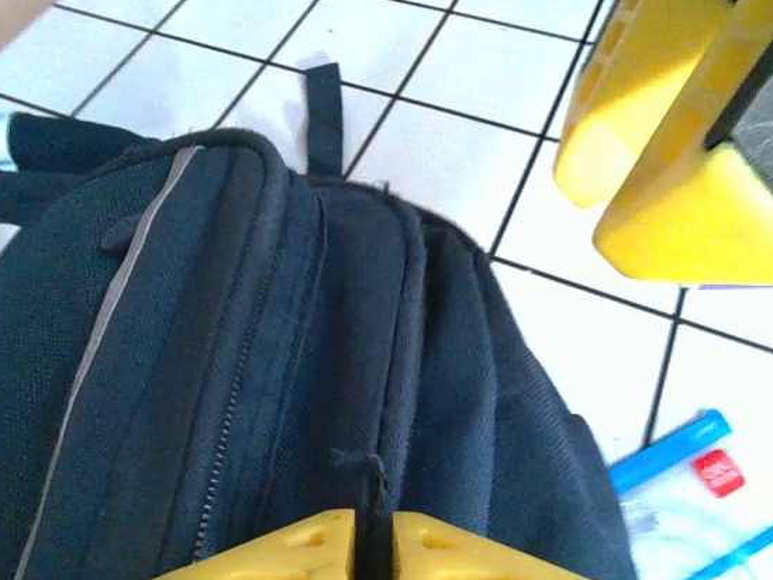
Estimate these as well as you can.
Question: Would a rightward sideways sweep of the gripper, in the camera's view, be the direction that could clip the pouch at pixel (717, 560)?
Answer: yes

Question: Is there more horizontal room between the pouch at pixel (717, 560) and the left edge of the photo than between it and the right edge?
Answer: yes

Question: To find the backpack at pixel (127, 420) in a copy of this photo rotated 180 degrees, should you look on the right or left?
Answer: right

